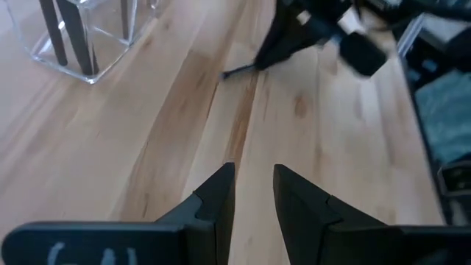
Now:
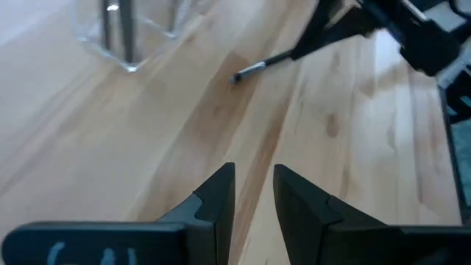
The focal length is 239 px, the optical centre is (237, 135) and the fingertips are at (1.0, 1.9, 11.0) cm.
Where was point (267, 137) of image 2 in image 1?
[237, 129]
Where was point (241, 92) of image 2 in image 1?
[206, 88]
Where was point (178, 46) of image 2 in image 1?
[136, 51]
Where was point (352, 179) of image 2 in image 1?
[324, 153]
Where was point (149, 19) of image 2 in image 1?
[102, 29]
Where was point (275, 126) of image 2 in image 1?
[243, 117]
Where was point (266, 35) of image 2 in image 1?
[224, 29]
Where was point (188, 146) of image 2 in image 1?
[158, 147]
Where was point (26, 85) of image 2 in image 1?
out of view
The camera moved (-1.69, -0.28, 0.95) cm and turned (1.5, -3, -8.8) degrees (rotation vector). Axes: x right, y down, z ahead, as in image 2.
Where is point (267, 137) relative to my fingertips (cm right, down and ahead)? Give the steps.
In image 1: (237, 129)
Lens distortion: small
Corrected for the turn = (237, 129) rotated by (-1.5, 3, 8.8) degrees = (250, 136)
Parallax in x = 250 − 267 = -17 px
Pixels from centre = 250 − 237 = 13 px
Depth = (focal length × move right − pixels from centre × move ahead) ÷ parallax = (239 × (-1.69) − 13 × 0.95) ÷ (-17) = (-403.91 − 12.35) ÷ (-17) = -416.26 ÷ (-17) = 24.5 cm
Right of the camera = (x − centre x) × depth ÷ focal length = (267 − 237) × 24.5 ÷ 239 = 3.1 cm
Down from the camera = (y − centre y) × depth ÷ focal length = (137 − 135) × 24.5 ÷ 239 = 0.2 cm
Offset = (right, down, depth) − fingertips = (3.1, 0.2, 24.5) − (1.0, 1.9, 11.0) = (2.1, -1.7, 13.5) cm
Between the fingers? no
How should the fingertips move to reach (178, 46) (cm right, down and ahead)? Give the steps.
In image 1: (136, 51)
Lens distortion: small
Corrected for the turn = (136, 51) rotated by (-1.5, 3, 8.8) degrees = (164, 46)
Parallax in x = 164 − 178 = -14 px
Pixels from centre = 164 − 237 = -73 px
Depth = (focal length × move right − pixels from centre × move ahead) ÷ parallax = (239 × (-1.69) − (-73) × 0.95) ÷ (-14) = (-403.91 − (-69.35)) ÷ (-14) = -334.56 ÷ (-14) = 23.9 cm
Right of the camera = (x − centre x) × depth ÷ focal length = (178 − 237) × 23.9 ÷ 239 = -5.9 cm
Down from the camera = (y − centre y) × depth ÷ focal length = (46 − 135) × 23.9 ÷ 239 = -8.9 cm
Offset = (right, down, depth) − fingertips = (-5.9, -8.9, 23.9) − (1.0, 1.9, 11.0) = (-6.9, -10.8, 12.9) cm
Between the fingers? no
